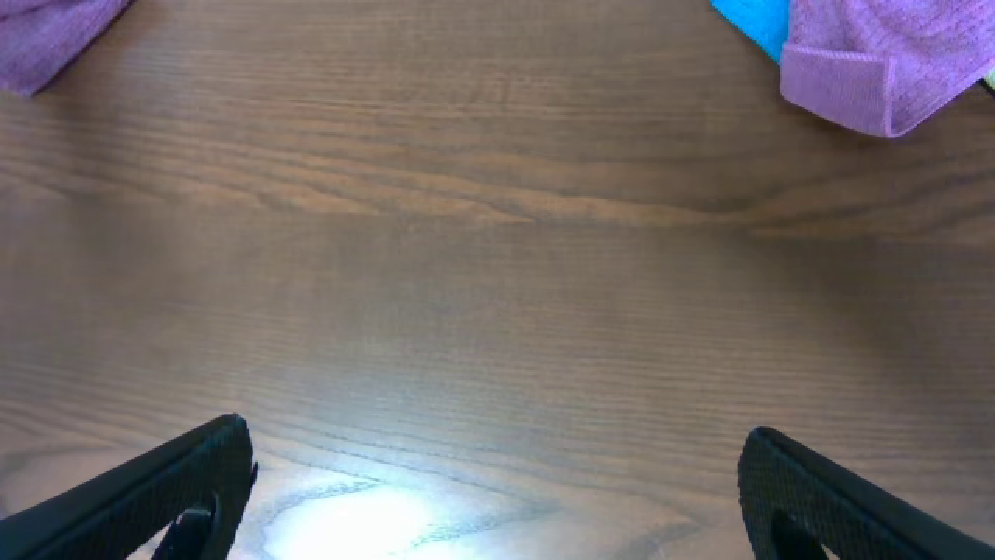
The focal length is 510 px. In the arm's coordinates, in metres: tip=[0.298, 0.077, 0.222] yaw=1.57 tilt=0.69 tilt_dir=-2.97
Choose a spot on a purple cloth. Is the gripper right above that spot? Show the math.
Purple cloth: pixel (882, 56)
Going straight down, the gripper lands at: (546, 422)
Offset right in the image ≈ 0.208 m
Offset up in the image ≈ 0.215 m
Image right, in the arm's axes = (cos(yaw), sin(yaw)) = (cos(1.57), sin(1.57)) = (0.001, 1.000)
Image up, in the arm's axes = (-sin(yaw), cos(yaw)) = (-1.000, 0.001)
Move = offset right × image right + offset up × image up = 0.208 × (0.001, 1.000) + 0.215 × (-1.000, 0.001) = (-0.215, 0.208) m
Goal = tip + move = (0.298, 0.077) + (-0.215, 0.208) = (0.083, 0.285) m
Distance to move = √((-0.215)² + 0.208²) = 0.299 m
Lined up (within 0.02 m)? 0.299 ≥ 0.02, so no
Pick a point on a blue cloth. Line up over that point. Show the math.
Blue cloth: pixel (765, 31)
Going straight down, the gripper lands at: (546, 422)
Offset right in the image ≈ 0.157 m
Offset up in the image ≈ 0.261 m
Image right, in the arm's axes = (cos(yaw), sin(yaw)) = (cos(1.57), sin(1.57)) = (0.001, 1.000)
Image up, in the arm's axes = (-sin(yaw), cos(yaw)) = (-1.000, 0.001)
Move = offset right × image right + offset up × image up = 0.157 × (0.001, 1.000) + 0.261 × (-1.000, 0.001) = (-0.261, 0.157) m
Goal = tip + move = (0.298, 0.077) + (-0.261, 0.157) = (0.037, 0.234) m
Distance to move = √((-0.261)² + 0.157²) = 0.305 m
Already lined up (within 0.02 m)? 0.305 ≥ 0.02, so no
